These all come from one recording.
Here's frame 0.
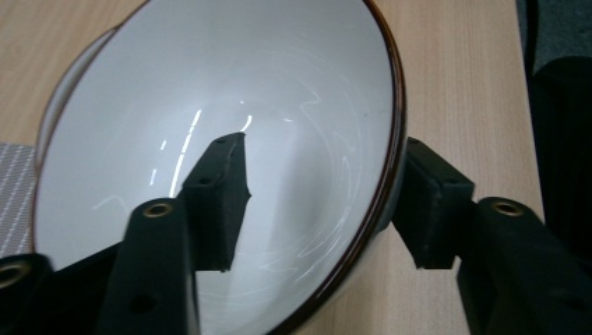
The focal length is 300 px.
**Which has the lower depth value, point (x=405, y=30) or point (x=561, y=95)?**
Point (x=405, y=30).

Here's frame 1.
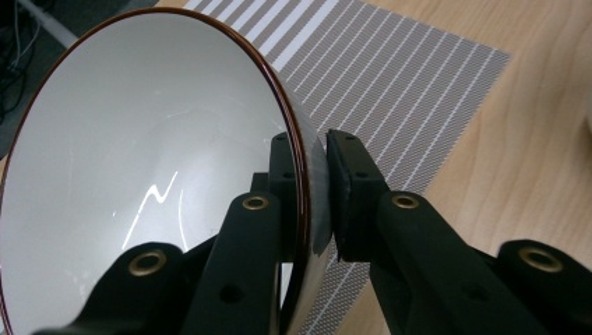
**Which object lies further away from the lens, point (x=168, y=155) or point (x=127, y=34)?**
Point (x=168, y=155).

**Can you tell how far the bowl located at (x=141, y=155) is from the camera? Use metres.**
0.182 m.

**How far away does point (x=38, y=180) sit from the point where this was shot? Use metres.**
0.163 m.

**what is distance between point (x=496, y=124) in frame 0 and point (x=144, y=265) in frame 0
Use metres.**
0.217 m.

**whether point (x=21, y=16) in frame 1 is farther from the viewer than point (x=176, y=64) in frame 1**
Yes.

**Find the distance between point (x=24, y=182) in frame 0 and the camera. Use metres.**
0.226 m.

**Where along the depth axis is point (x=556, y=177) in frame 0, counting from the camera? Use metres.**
0.255 m.

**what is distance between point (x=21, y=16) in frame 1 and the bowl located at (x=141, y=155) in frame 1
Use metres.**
1.990 m.

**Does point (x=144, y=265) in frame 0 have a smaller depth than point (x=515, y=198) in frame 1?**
Yes.

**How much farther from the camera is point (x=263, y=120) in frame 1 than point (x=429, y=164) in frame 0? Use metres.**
0.076 m.

